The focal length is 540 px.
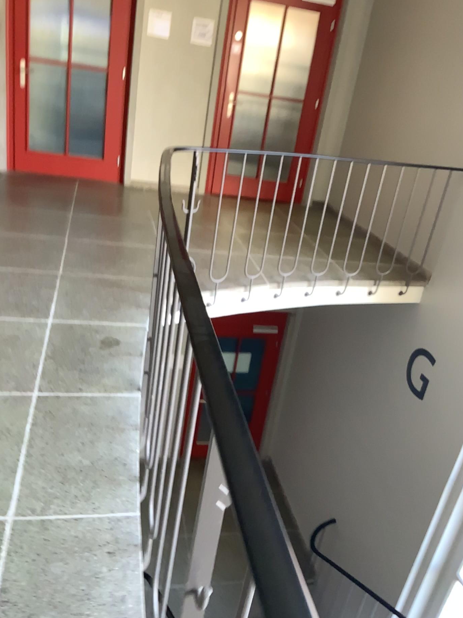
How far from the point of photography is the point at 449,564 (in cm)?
425

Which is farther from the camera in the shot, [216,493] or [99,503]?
[99,503]

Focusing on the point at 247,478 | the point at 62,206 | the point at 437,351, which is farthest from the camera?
the point at 62,206

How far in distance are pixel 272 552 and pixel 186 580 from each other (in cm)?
41

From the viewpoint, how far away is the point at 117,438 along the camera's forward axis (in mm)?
2085

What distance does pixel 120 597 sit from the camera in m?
1.47

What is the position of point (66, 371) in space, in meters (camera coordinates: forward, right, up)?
(2.43, -0.74, -0.28)

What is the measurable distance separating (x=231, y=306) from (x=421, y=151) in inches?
84.5

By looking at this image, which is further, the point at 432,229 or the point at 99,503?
the point at 432,229

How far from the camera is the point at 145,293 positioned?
337 cm

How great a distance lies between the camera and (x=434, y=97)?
14.5 feet

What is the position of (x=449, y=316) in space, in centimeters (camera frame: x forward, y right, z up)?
(416, 167, -5)

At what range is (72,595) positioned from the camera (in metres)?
1.46

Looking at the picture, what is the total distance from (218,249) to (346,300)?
108 centimetres

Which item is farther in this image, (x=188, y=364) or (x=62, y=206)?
(x=62, y=206)

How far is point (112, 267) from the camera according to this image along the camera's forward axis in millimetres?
3638

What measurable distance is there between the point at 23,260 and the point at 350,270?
237 centimetres

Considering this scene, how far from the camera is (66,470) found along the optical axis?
6.19 feet

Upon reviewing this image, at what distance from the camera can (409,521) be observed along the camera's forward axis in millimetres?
4527

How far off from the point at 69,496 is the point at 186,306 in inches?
39.5

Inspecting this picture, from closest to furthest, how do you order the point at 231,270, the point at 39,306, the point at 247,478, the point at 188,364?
the point at 247,478, the point at 188,364, the point at 39,306, the point at 231,270

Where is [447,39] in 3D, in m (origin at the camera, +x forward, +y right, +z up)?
(4.30, 1.70, 2.13)

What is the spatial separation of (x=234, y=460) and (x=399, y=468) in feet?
14.5
